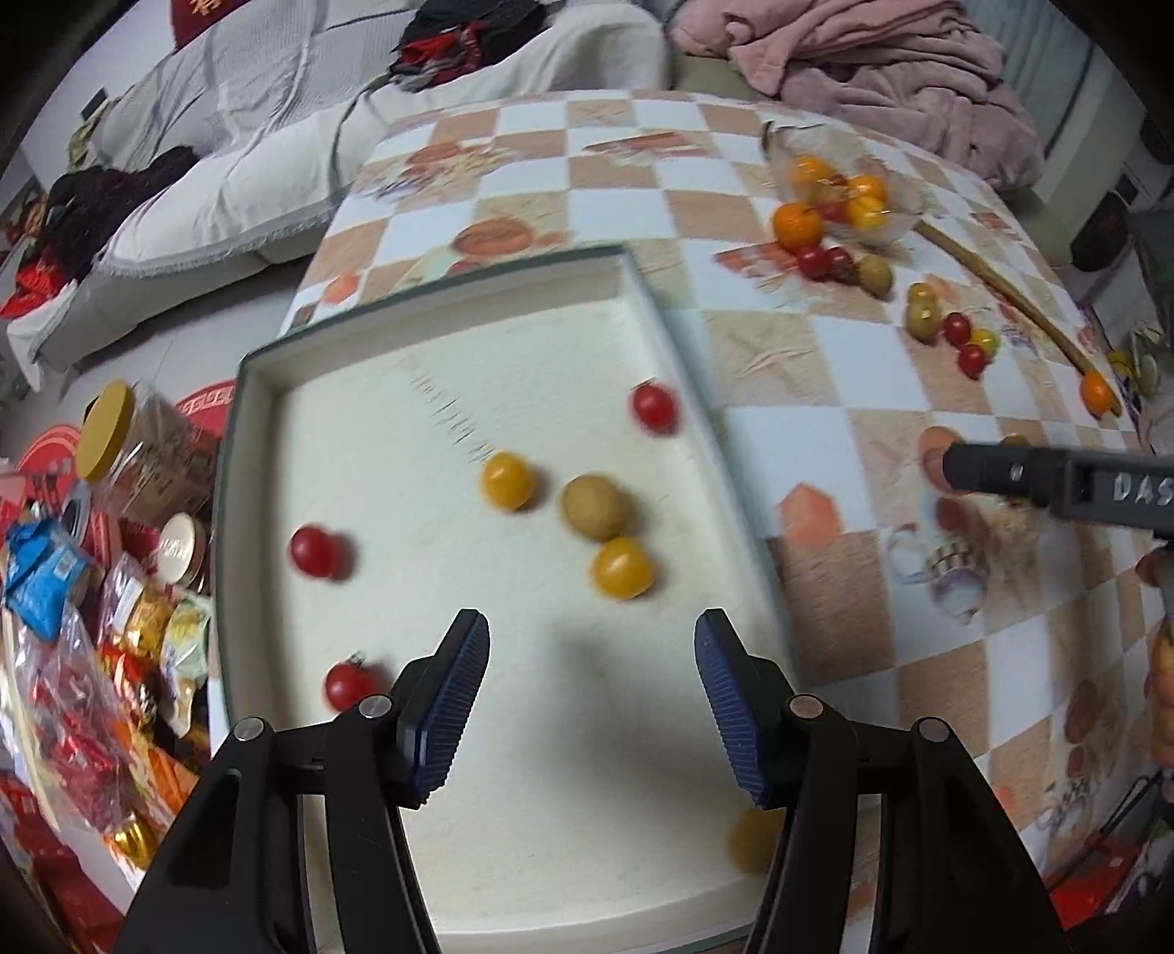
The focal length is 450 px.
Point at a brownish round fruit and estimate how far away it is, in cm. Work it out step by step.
Pixel: (596, 507)
Edges: (569, 481), (622, 534)
Apparent size = √((622 - 569)² + (534 - 481)²) = 75 px
Real size ≈ 2.6 cm
Depth = focal length × real size / apparent size = 450 × 2.6 / 75 = 15.6 cm
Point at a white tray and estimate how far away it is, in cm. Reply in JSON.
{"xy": [639, 295], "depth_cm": 19.1}
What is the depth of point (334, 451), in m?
0.19
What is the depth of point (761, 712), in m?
0.07
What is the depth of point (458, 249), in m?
0.24
